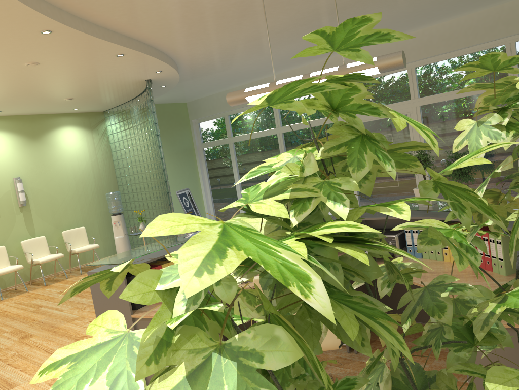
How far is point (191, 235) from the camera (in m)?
4.374
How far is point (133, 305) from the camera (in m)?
3.736
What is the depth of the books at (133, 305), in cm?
382.5
